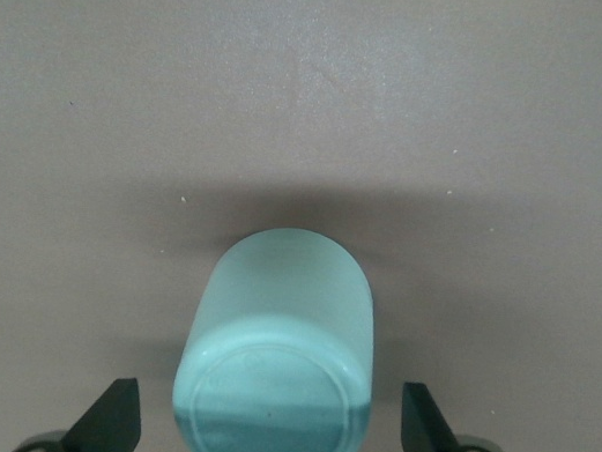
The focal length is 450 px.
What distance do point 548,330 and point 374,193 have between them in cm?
9.9

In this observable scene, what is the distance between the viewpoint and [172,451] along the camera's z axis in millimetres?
220

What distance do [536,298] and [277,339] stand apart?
13.6 cm

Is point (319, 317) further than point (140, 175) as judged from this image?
No

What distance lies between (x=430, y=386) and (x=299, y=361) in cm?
11.5

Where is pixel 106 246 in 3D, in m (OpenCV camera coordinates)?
(-0.088, 0.009, 0.203)

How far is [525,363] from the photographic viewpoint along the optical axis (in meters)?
0.200

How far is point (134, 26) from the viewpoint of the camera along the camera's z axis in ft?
0.607

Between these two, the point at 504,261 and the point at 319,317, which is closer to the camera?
the point at 319,317

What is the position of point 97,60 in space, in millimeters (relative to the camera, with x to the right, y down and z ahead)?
(-86, -70, 188)

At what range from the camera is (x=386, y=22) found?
0.587ft

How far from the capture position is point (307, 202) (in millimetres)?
194

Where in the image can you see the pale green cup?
(276, 362)

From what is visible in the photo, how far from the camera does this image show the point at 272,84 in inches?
7.32

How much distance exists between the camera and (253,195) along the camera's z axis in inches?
7.66

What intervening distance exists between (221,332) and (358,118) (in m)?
0.109

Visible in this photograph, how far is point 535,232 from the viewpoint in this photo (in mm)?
190
